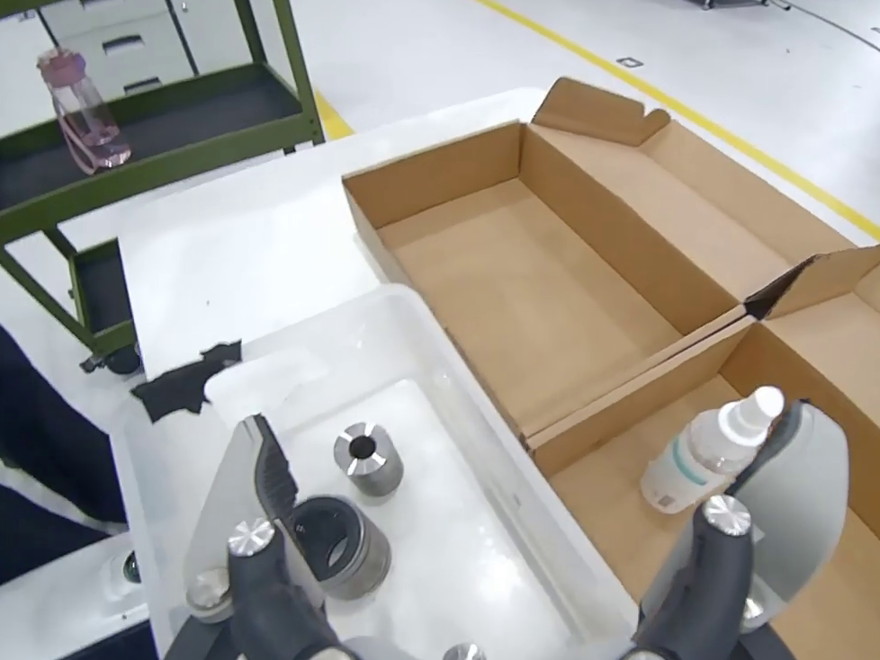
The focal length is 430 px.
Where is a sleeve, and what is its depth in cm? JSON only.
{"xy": [368, 465], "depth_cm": 28.0}
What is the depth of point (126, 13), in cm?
131.8
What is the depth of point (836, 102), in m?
2.035
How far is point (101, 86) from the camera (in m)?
1.419
